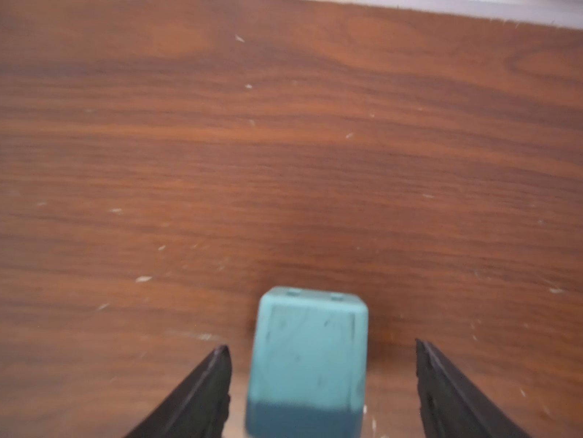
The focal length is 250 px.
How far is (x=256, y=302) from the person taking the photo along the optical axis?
0.113m

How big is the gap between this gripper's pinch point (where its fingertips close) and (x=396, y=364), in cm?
3.8

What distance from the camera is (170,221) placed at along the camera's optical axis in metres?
0.120

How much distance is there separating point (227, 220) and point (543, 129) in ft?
0.529

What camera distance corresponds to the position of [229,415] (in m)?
0.106

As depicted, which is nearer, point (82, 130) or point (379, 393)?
point (379, 393)

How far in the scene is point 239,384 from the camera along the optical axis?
109mm

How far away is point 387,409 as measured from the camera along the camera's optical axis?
0.343 ft

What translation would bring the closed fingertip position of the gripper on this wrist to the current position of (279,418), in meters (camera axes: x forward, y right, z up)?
(-0.014, -0.016, -0.009)

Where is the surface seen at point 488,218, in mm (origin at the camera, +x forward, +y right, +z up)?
(110, 94, 0)

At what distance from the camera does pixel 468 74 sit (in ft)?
0.389

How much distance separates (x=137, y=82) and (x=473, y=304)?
0.623 ft

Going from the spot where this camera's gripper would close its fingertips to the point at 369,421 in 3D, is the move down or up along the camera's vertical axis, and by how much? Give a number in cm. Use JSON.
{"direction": "down", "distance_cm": 3.1}

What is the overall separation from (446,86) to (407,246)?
0.079 m

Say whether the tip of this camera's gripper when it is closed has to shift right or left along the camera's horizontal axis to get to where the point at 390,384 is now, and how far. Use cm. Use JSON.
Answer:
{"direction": "right", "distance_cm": 3.2}

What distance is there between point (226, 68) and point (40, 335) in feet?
0.469

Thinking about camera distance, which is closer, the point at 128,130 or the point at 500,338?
the point at 500,338

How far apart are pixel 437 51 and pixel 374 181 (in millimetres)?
73

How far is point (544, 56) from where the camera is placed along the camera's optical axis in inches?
4.61

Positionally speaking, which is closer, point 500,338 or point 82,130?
point 500,338

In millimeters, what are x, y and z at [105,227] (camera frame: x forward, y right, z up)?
(122, -87, -4)

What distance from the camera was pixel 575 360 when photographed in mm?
101

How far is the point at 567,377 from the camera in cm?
10.0

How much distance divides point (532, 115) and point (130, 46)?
0.204m

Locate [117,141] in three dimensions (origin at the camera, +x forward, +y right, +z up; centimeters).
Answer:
(12.5, -8.3, 3.5)
